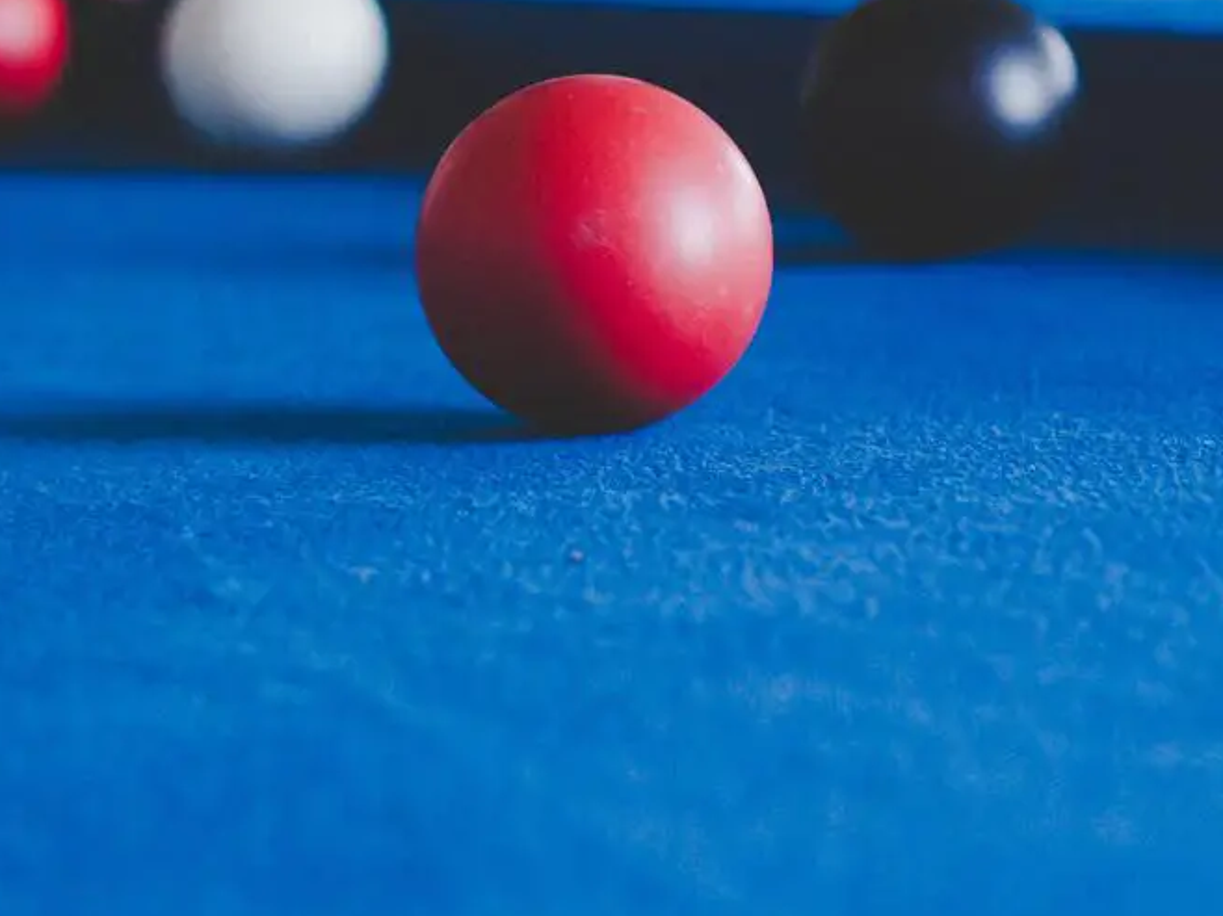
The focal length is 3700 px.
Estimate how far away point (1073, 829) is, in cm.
43.8
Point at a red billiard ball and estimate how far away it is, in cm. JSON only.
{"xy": [593, 257], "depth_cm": 54.8}
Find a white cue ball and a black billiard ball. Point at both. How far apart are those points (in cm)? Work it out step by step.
White cue ball: pixel (274, 51), depth ≈ 75.9 cm
Black billiard ball: pixel (939, 119), depth ≈ 65.7 cm
Offset across the image ≈ 12.9 cm
Depth offset = 75.9 − 65.7 = 10.2 cm
Distance = √(offset across the image² + depth offset²) = √(12.9² + 10.2²) = 16.4 cm
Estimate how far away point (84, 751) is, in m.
0.456
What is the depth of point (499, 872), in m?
0.431
